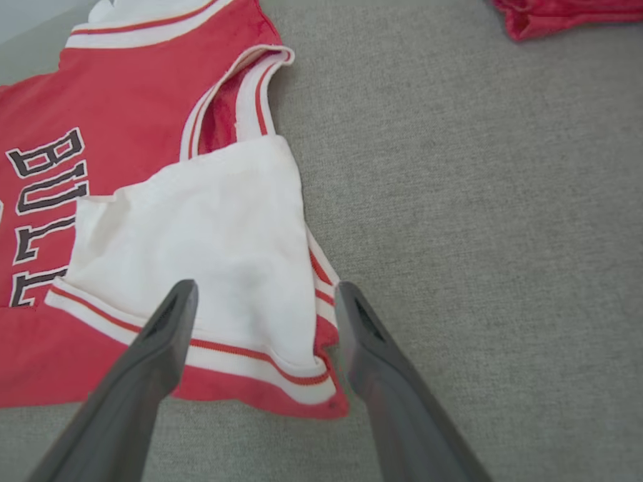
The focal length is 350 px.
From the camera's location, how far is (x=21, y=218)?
0.206 m

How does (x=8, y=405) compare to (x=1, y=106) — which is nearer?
(x=8, y=405)

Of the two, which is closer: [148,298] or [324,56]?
[148,298]

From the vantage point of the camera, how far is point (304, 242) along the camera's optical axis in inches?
6.41

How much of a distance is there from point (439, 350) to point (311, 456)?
0.228 ft

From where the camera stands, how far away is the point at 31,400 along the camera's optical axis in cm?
16.7

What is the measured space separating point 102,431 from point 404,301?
128 millimetres

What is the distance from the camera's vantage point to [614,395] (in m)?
0.135

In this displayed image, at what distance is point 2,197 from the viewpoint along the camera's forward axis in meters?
0.216

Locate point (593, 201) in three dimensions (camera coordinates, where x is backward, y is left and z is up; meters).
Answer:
(-0.164, -0.114, 0.016)

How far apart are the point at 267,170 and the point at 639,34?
19.9 cm

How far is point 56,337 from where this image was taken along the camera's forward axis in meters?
0.165

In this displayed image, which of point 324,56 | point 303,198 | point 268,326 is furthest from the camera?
point 324,56

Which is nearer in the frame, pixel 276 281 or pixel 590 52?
pixel 276 281

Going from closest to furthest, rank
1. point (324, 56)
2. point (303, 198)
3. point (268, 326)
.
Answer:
point (268, 326), point (303, 198), point (324, 56)

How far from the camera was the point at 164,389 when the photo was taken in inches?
3.04

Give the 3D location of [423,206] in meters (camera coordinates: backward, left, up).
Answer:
(-0.174, -0.047, 0.016)

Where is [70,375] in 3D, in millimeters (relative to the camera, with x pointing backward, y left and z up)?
(-164, 133, -71)

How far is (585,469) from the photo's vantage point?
127mm

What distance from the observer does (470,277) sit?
0.522 ft

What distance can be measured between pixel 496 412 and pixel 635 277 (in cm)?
7.5

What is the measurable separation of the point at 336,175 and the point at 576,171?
10.6cm

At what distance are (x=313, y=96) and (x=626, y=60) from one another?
0.506ft
